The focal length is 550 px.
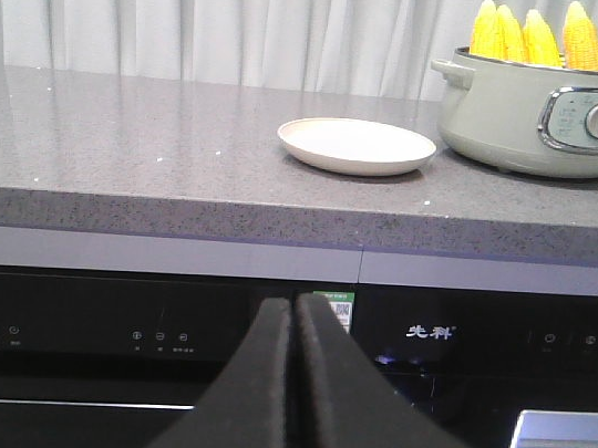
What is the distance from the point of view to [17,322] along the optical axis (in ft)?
1.900

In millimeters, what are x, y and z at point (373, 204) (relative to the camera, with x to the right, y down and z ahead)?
(76, -20, 558)

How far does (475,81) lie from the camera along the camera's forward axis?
0.667 meters

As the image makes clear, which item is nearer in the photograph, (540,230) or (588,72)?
(540,230)

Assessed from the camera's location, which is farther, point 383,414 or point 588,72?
point 588,72

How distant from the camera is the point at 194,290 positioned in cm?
57.8

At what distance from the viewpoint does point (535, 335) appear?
2.040 feet

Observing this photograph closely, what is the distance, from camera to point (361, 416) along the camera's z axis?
74 mm

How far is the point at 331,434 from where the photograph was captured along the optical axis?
70mm

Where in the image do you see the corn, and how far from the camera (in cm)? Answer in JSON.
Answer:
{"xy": [532, 37], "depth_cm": 77.5}

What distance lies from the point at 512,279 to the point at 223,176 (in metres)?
0.326

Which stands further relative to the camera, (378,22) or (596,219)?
(378,22)

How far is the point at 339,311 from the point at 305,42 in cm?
67.2

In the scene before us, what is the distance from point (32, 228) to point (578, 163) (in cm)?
59.5

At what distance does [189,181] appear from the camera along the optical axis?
57.2 cm

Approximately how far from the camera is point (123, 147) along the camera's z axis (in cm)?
65.9

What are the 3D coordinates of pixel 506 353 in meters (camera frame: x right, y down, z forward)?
(0.232, 0.144, 0.630)

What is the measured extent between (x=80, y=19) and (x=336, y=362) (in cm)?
113.3
